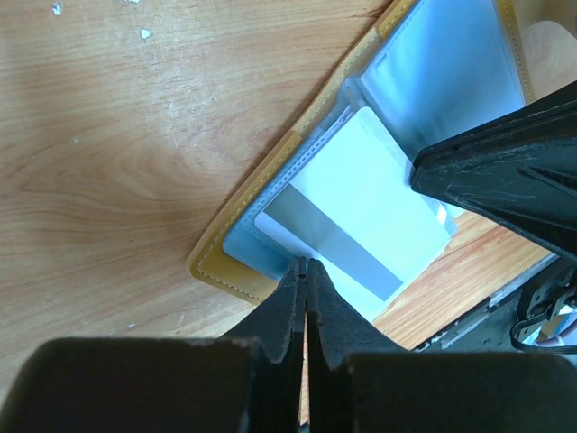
What depth would a depth sensor at the camera report for the point at 489,317, in millimeters? It's 296 mm away.
What depth would a depth sensor at the camera report for the point at 394,229, in millimeters? It's 155 mm away.
What depth would a depth sensor at the camera report for the point at 358,31, in millimeters? It's 127 mm away.
What depth would a depth sensor at the camera report for the point at 250,295, in millimeters? It's 146 mm away.
What depth would a depth sensor at the camera report for the point at 139,105, in millimeters? It's 102 mm away.
